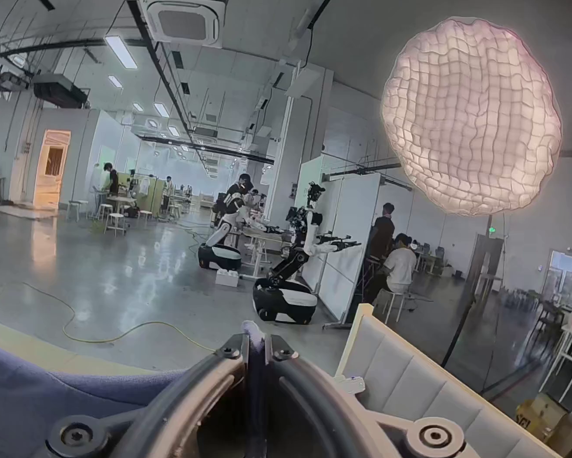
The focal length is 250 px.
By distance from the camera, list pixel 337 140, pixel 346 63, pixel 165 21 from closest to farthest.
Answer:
pixel 165 21 < pixel 346 63 < pixel 337 140

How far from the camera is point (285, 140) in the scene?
5.767 metres

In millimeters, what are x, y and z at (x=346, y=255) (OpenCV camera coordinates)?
(743, 318, 2978)

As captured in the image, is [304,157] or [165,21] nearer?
[165,21]

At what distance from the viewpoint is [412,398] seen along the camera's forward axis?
24.55 inches

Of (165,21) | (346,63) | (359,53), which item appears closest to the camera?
(165,21)

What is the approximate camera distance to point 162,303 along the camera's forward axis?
2349mm

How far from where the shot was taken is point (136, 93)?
5.561m

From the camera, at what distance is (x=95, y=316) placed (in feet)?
5.484

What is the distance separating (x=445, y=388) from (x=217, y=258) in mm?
3525

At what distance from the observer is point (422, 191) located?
108.1 centimetres

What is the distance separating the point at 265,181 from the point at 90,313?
19.399 feet

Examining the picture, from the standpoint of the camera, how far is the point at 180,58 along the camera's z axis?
557.2cm

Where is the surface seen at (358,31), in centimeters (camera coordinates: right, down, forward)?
(160.2, -401.5, 389.5)

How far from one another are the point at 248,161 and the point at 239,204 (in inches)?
138.00

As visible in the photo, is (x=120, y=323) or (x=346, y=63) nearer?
(x=120, y=323)

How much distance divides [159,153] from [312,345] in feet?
21.556

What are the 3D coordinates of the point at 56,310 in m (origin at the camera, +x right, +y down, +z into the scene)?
(-2.039, 0.743, 1.487)

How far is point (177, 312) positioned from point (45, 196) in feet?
19.934

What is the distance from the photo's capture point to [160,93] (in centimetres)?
571.9

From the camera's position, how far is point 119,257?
3288 millimetres

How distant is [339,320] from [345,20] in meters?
5.272
